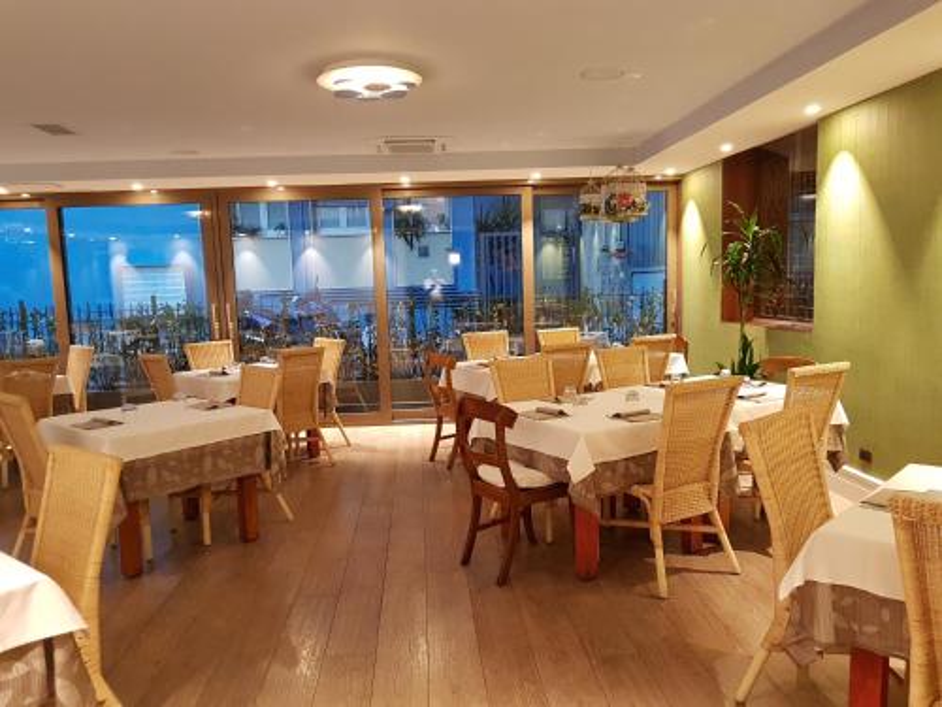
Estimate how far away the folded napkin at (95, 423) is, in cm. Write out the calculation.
Opposite edges: (75, 427), (120, 420)
Actual size ≈ 25.7 cm
Size in pixels = √((120 − 75)² + (427 − 420)²) = 46 px
Focal length ≈ 740 px
Depth = focal length × actual size ÷ size in pixels = 740 × 25.7 ÷ 46 = 413.4 cm
